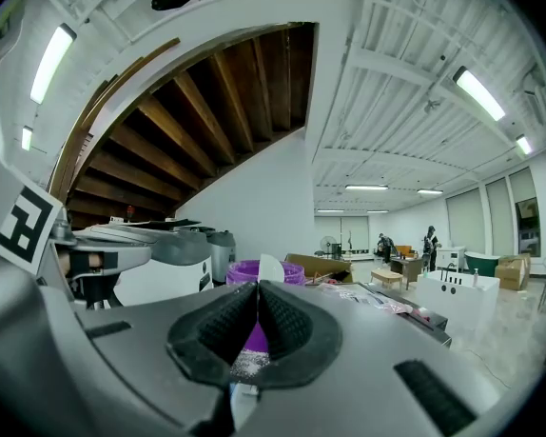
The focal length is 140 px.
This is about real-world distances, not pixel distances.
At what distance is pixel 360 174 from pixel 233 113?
3206 millimetres

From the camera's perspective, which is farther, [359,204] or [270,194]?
[359,204]

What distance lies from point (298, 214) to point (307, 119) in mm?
1110

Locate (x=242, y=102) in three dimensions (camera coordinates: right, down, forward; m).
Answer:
(-0.256, -1.027, 1.027)

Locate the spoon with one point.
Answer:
(270, 268)

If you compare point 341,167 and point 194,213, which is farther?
point 341,167

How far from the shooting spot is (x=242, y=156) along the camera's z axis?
1617mm

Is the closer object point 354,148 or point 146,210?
point 146,210

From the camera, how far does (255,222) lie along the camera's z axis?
162.1 cm

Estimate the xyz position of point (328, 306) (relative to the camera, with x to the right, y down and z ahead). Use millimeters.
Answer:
(31, 48, 70)

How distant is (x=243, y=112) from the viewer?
1.104 m

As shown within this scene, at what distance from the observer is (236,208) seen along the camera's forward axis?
1.619m

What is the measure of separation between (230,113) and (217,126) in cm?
16.7

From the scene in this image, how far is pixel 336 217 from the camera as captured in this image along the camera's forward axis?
4835mm

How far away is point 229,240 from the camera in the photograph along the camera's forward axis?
1.230 meters

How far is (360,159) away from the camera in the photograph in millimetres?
2282

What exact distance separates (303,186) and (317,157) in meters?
0.901

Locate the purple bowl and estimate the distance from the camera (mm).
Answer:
(240,274), 240 mm

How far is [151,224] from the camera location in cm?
47.1
